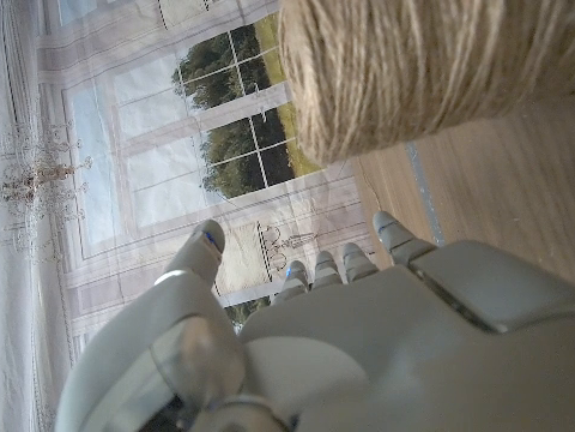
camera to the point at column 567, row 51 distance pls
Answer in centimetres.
Its depth is about 8.4 centimetres.
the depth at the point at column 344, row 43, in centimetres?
Roughly 7.6 centimetres from the viewpoint.
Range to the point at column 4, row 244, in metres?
0.559 metres from the camera.
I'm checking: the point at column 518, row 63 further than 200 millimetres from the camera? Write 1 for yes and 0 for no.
0
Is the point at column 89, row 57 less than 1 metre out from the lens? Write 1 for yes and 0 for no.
1
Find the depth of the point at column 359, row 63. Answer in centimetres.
The camera is 7.8 centimetres from the point at column 359, row 63.
